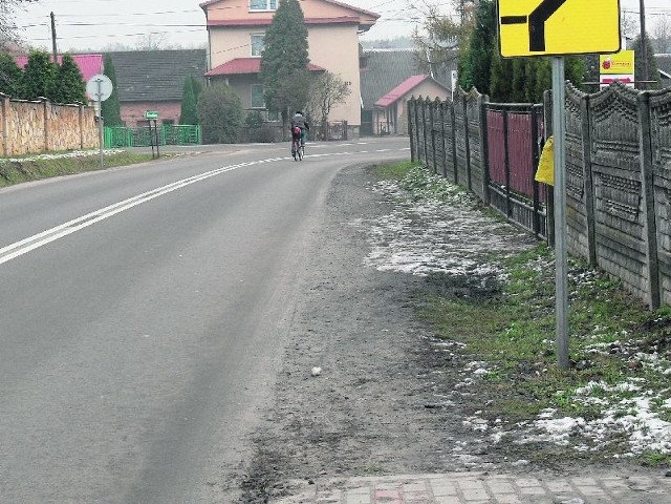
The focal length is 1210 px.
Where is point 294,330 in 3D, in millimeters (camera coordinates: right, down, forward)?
(-299, 565, 8758)

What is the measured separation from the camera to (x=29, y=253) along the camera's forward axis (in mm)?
12898

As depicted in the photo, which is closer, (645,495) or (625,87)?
(645,495)

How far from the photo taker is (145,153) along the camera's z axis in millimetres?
48375

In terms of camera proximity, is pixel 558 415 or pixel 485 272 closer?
pixel 558 415

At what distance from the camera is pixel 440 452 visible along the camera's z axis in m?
5.66

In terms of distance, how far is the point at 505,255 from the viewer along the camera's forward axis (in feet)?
40.8

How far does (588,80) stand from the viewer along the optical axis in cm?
3338

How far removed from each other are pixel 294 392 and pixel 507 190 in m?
8.92

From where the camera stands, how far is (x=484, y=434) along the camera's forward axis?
595 centimetres

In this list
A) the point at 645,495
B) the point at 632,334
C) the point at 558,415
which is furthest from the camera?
the point at 632,334

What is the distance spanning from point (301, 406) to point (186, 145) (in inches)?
2503

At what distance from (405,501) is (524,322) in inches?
164

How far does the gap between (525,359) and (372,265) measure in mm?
4707

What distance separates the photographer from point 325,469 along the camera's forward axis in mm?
5418

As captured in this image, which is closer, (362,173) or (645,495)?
(645,495)

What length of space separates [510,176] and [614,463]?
33.4ft

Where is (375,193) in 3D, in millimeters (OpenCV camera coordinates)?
(750, -1081, 22516)

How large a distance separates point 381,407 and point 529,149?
753cm

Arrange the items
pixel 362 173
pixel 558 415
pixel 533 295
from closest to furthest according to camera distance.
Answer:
1. pixel 558 415
2. pixel 533 295
3. pixel 362 173

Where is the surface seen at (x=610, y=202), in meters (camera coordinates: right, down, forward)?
(2.21, -0.40, 9.73)

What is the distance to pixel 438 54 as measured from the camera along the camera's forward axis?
62281mm

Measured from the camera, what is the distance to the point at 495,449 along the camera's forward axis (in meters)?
5.66
